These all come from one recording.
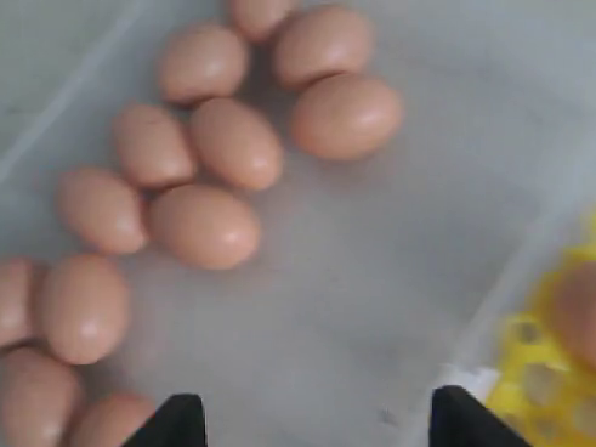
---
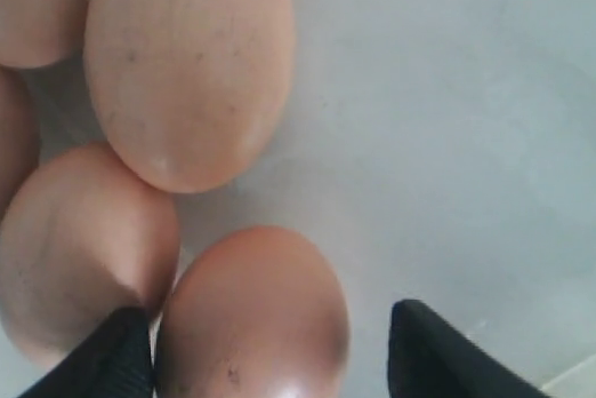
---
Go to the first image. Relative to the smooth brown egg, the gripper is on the right.
